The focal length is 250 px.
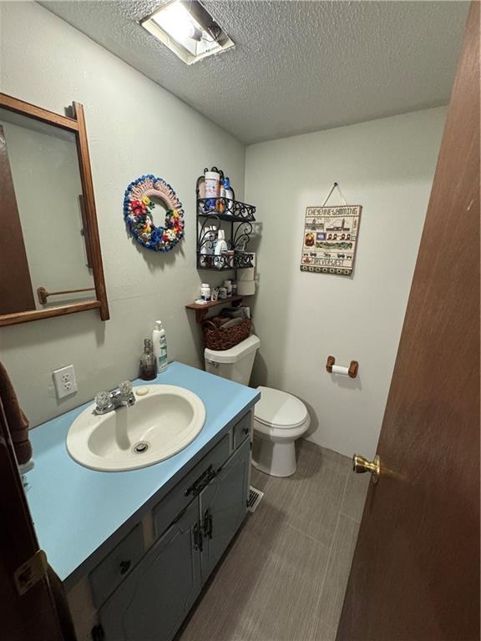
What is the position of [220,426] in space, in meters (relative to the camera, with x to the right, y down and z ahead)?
(-0.08, 0.40, 0.96)

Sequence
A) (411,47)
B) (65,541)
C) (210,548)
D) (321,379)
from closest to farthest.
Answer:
(65,541) → (411,47) → (210,548) → (321,379)

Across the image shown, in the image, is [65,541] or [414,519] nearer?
[414,519]

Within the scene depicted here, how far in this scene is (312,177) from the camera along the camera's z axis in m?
1.57

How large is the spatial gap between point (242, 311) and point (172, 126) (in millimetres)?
1133

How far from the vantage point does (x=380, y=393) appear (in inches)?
64.3

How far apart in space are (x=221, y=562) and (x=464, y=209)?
1.67m

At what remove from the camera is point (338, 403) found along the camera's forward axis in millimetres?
1799

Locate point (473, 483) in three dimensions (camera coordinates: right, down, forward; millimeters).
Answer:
(256, 180, 278)

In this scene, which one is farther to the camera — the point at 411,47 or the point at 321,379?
the point at 321,379

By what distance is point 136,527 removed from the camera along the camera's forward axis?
0.70 m

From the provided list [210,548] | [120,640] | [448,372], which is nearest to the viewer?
[448,372]

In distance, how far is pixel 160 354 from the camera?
1.32 m

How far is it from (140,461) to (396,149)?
1.84 metres

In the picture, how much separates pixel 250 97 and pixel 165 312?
113cm

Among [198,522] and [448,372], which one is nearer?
[448,372]

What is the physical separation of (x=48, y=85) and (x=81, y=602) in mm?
1462

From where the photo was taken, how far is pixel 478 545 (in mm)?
260

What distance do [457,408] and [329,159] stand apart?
5.27ft

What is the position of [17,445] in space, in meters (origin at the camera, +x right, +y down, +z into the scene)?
(-0.58, 0.32, 0.65)

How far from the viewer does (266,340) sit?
1987 millimetres

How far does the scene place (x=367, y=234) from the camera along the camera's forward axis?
1484 mm

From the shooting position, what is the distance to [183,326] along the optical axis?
1507 mm
